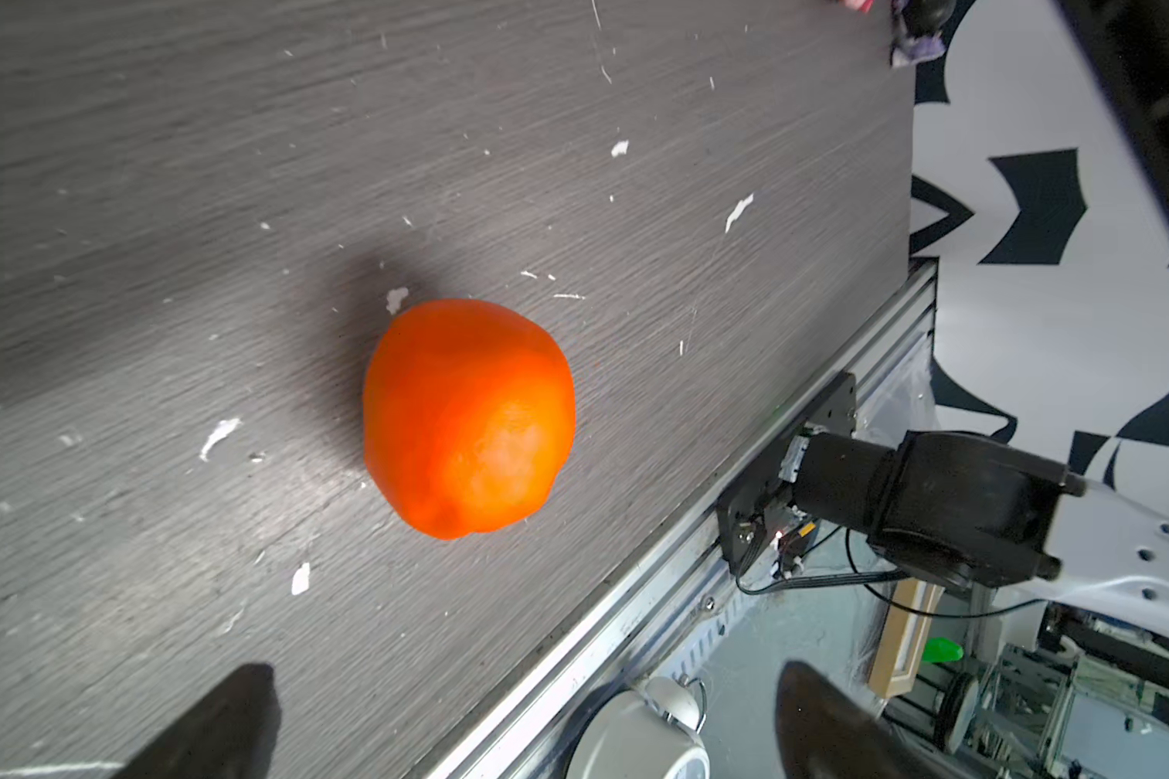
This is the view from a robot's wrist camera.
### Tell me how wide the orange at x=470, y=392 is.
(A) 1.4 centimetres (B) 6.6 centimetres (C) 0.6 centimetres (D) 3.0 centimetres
(B)

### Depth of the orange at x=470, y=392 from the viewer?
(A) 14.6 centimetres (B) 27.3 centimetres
(A)

